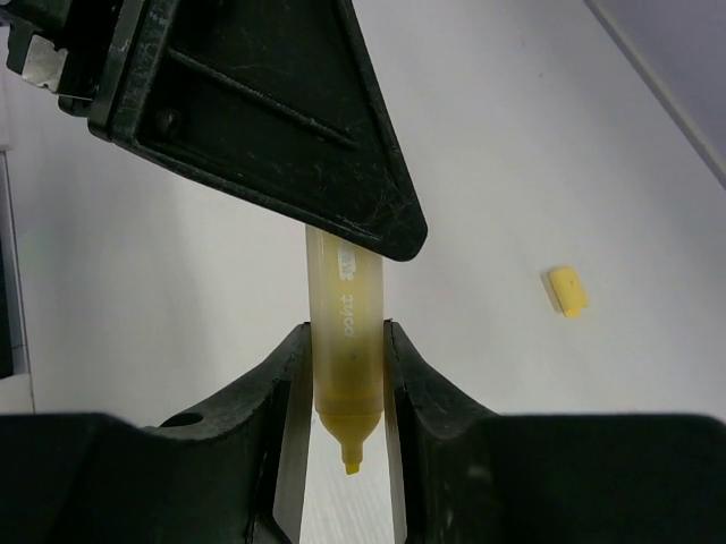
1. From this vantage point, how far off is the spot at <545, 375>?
About 37.6 centimetres
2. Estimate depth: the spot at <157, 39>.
About 9.4 centimetres
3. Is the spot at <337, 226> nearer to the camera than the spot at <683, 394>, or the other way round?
The spot at <337, 226>
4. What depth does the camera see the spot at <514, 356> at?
About 37.9 centimetres
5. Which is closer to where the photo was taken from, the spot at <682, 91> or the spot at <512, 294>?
The spot at <512, 294>
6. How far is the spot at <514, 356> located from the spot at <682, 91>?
About 43.1 centimetres
